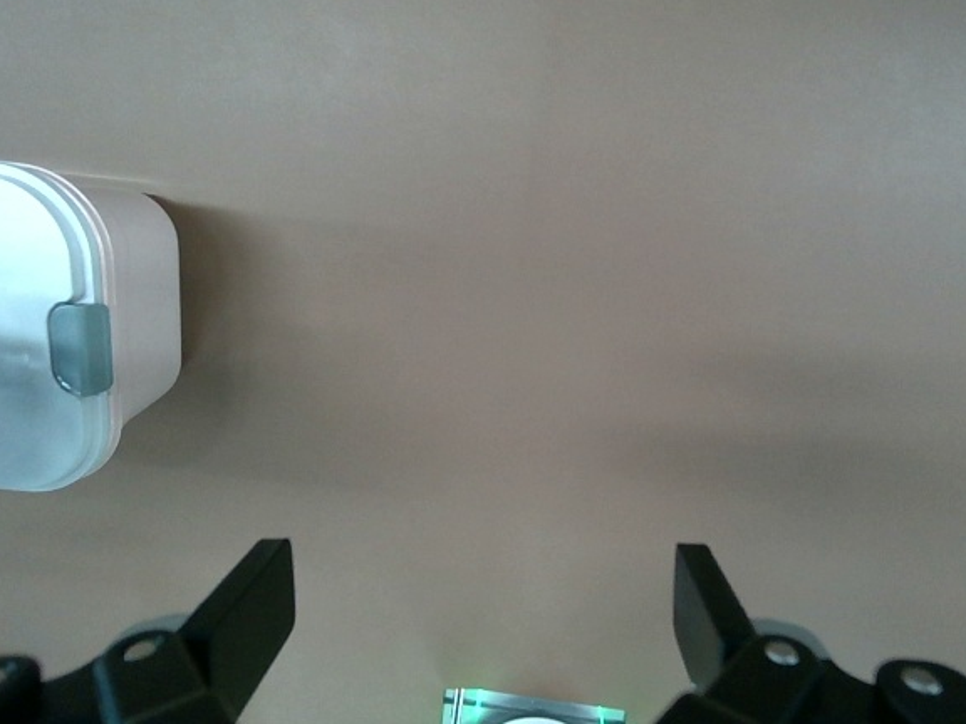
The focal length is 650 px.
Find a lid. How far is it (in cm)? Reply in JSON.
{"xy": [54, 404], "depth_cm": 45.7}
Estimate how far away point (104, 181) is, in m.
0.58
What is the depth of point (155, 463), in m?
0.64
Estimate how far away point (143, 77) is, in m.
0.56
